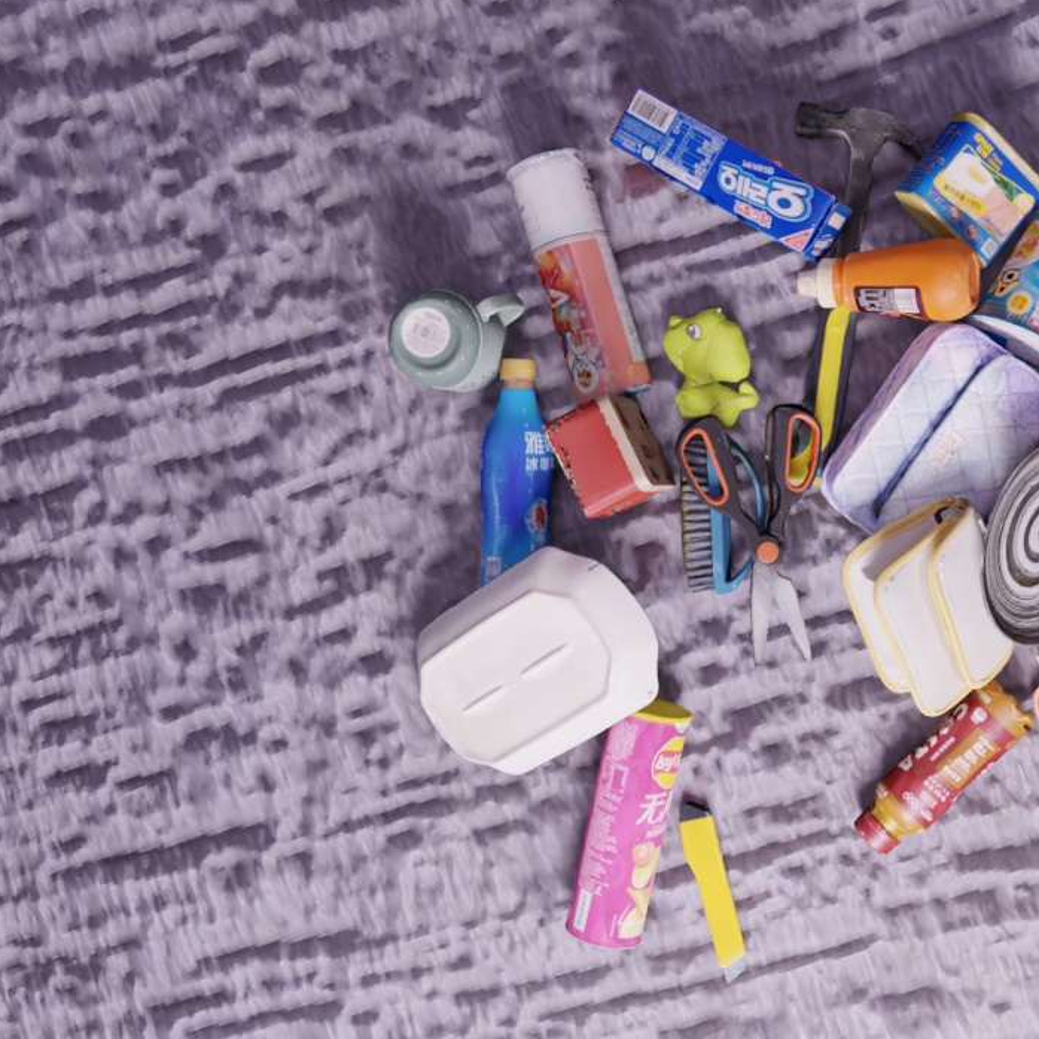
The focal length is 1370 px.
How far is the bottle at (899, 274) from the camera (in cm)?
111.9
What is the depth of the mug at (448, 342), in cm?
117.9
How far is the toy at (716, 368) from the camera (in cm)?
119.0
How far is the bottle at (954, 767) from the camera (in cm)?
116.5
